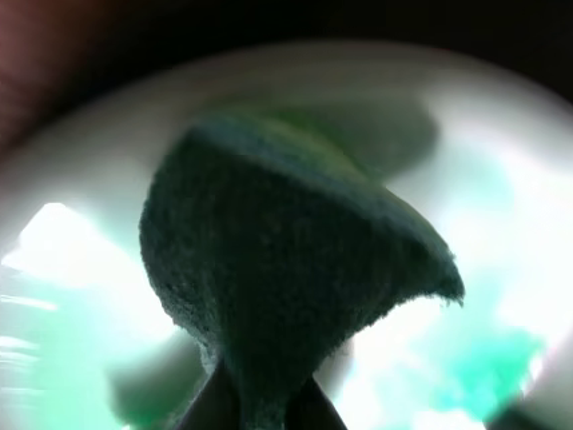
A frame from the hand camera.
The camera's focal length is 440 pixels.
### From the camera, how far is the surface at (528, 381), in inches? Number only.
6.0

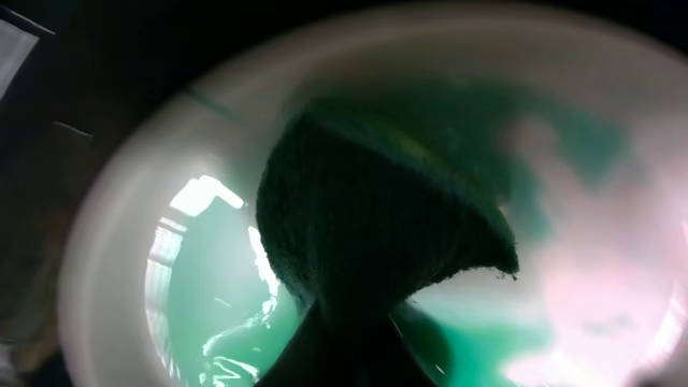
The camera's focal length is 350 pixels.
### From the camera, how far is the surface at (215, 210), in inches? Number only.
4.3

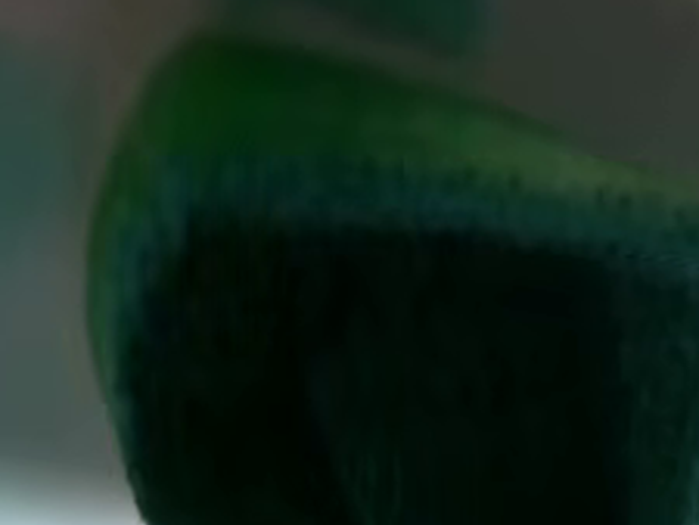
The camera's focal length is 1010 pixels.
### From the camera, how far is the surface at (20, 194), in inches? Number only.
3.6

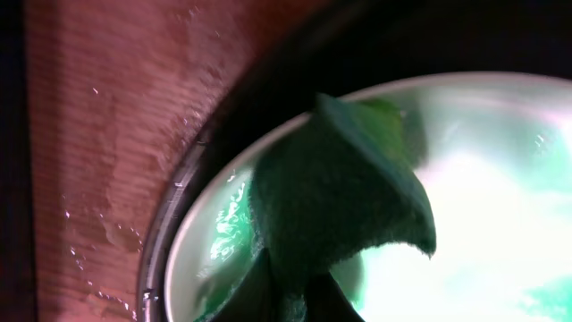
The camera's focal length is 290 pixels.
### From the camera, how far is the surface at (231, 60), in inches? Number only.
3.6

